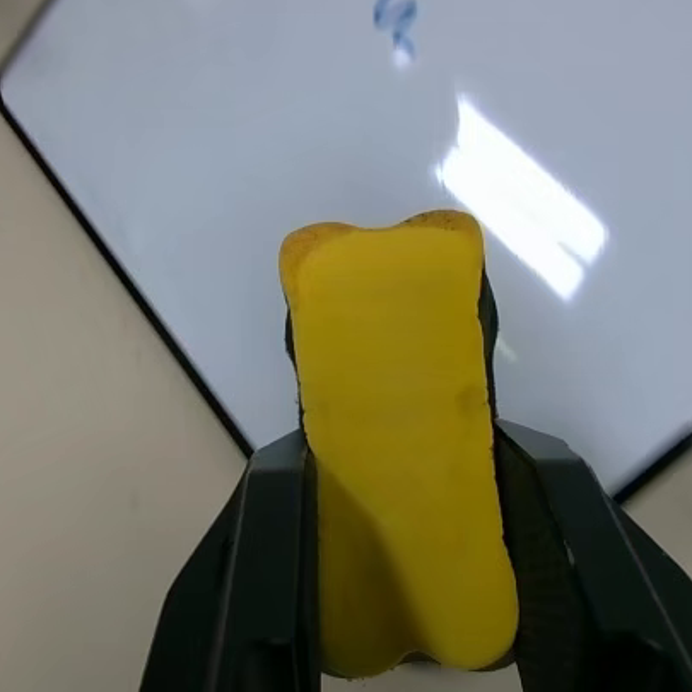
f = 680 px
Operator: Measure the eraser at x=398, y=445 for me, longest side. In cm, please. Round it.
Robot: around 6 centimetres
